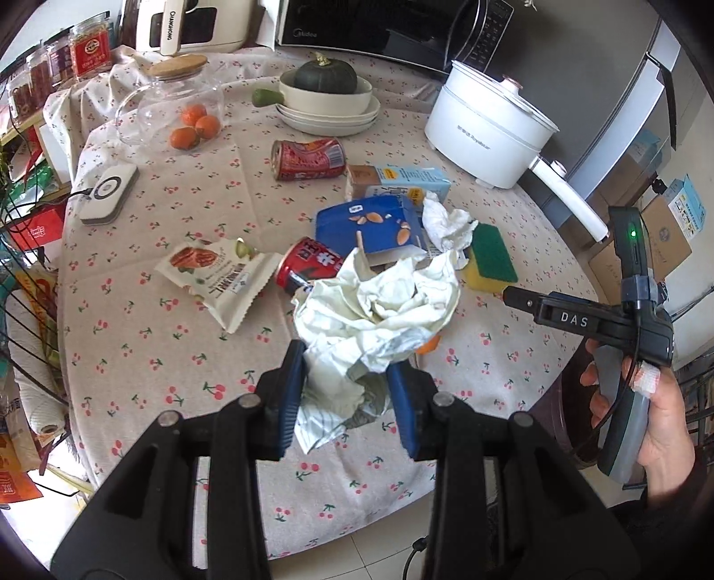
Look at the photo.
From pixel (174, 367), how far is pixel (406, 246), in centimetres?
Roughly 22.1 centimetres.
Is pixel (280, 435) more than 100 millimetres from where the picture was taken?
No.
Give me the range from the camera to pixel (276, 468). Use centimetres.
About 16.1 centimetres.
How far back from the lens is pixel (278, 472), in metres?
0.159 metres or so.
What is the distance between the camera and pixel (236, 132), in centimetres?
Looks like 34.5 centimetres.
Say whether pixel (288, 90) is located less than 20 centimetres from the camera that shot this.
No.
